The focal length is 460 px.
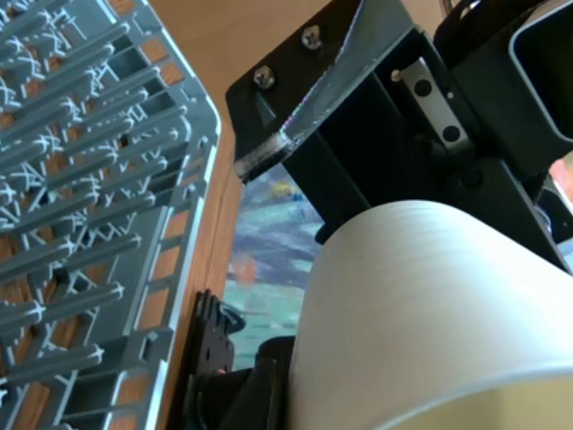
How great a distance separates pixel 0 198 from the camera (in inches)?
11.17

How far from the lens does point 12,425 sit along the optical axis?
1.034 ft

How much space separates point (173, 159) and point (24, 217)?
0.220 meters

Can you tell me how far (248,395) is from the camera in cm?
7.5

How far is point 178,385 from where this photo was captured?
0.486 m

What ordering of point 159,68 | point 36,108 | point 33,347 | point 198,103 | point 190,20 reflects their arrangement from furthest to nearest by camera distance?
point 190,20 → point 198,103 → point 159,68 → point 36,108 → point 33,347

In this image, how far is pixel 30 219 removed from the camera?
365mm

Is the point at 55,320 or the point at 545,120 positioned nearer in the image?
the point at 545,120

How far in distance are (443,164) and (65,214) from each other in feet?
1.001

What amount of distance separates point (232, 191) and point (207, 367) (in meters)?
0.331

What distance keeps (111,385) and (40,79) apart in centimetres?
29.6

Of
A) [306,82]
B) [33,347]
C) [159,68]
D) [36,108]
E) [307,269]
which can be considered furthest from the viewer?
[307,269]

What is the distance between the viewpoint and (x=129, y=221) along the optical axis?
48.5 centimetres

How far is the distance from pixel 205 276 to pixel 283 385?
0.548m

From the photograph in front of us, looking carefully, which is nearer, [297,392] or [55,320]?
[297,392]

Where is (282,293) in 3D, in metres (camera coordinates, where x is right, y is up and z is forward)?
(-0.011, -0.199, 1.164)

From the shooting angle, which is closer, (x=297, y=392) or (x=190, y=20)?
(x=297, y=392)

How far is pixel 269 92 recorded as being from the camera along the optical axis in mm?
130

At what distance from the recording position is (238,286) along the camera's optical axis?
1.145 m

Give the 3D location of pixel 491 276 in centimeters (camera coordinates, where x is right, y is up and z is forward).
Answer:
(3.2, -1.0, 7.1)

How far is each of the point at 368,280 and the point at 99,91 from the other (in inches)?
19.89

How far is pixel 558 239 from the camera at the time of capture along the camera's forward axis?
26.3cm

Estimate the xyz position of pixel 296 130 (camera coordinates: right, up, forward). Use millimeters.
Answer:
(2, 18, 101)
